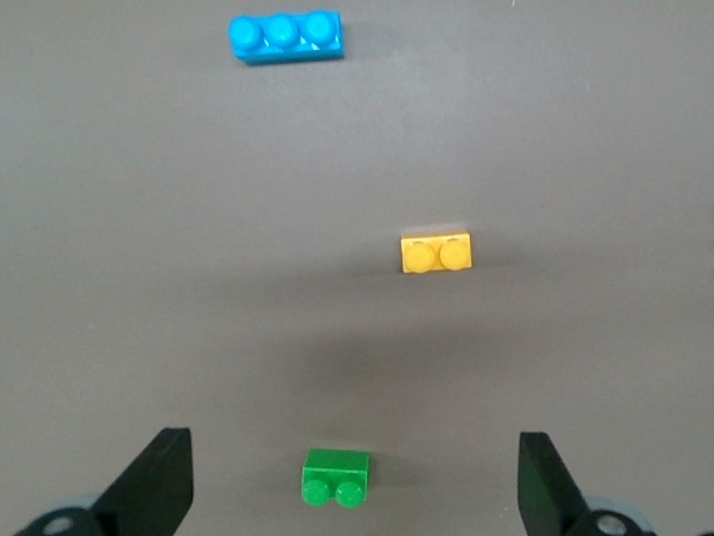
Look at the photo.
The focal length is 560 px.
With a dark bar growing down from the image's top, would the yellow block near [447, 249] stay uncovered longer than the blue brick near [284, 37]?
=> Yes
Which side of the green brick near [336, 473] is the yellow block near [447, 249] not on, left or right?
=> Left
After turning the picture upside down, would the blue brick near [284, 37] end up nearer the top edge than the yellow block near [447, 249]?
=> No
Suppose someone rolled the blue brick near [284, 37] directly at the yellow block near [447, 249]. Would it head toward the right or left of the photo?
=> Right
